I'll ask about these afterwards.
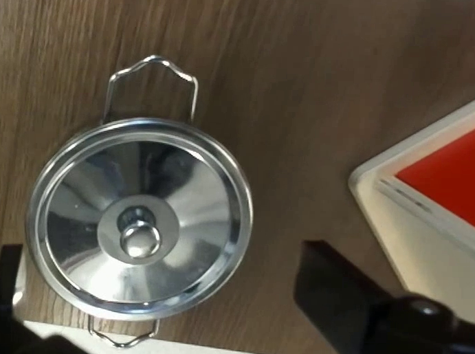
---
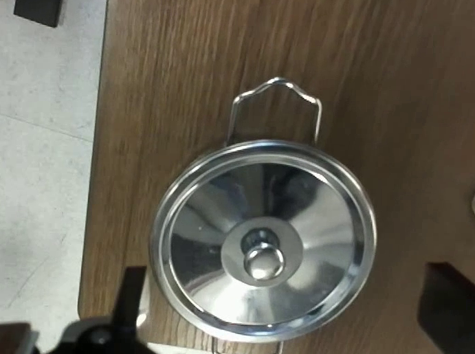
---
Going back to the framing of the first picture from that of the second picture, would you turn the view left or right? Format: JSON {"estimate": "right"}
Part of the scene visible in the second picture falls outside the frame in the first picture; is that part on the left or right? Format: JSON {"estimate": "left"}
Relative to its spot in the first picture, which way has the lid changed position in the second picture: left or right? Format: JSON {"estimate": "right"}
